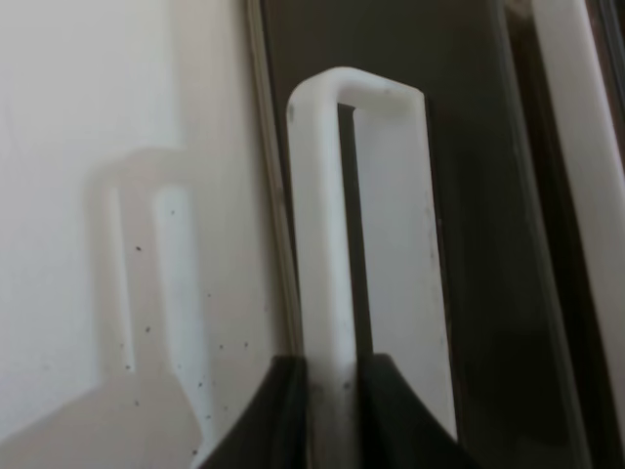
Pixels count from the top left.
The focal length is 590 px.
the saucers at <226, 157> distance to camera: no saucers in this image
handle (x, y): <322, 245>
